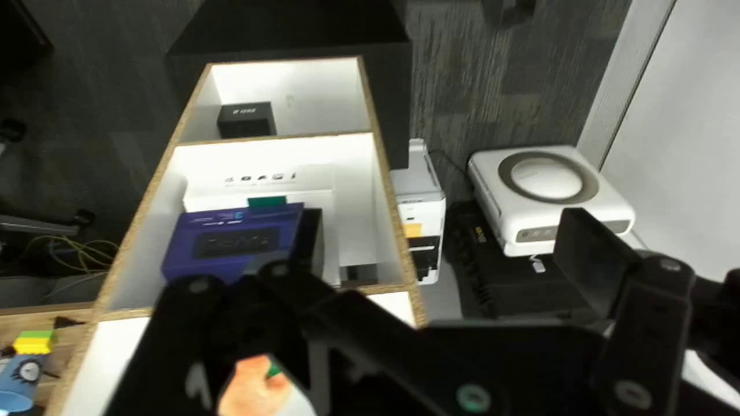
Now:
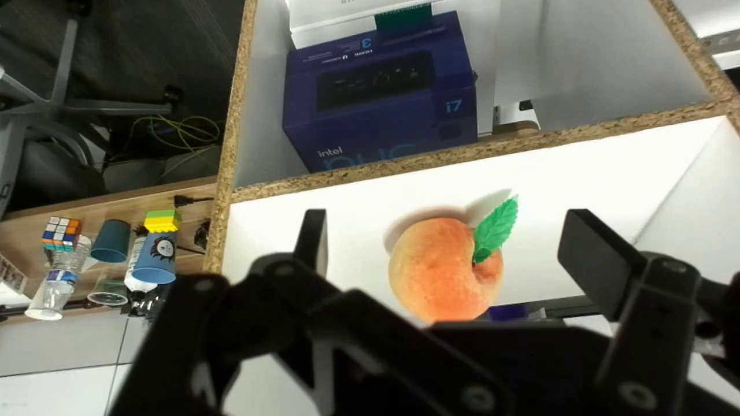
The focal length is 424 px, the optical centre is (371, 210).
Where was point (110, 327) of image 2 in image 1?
out of view
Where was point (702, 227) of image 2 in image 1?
hidden
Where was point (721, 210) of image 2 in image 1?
hidden
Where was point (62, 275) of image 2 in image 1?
out of view
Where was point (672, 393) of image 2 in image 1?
on the gripper
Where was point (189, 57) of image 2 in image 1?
[110, 188]
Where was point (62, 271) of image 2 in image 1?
out of view
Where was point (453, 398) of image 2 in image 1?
on the gripper
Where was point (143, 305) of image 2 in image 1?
out of view
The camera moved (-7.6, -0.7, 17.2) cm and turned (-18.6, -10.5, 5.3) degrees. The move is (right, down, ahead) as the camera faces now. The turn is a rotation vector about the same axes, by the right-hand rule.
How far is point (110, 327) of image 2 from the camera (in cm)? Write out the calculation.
Match in image 1: out of view, so can't triangulate
Depth ≈ 147.1 cm
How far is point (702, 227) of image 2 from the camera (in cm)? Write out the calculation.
Match in image 1: hidden, so can't triangulate
Depth ≈ 23.6 cm
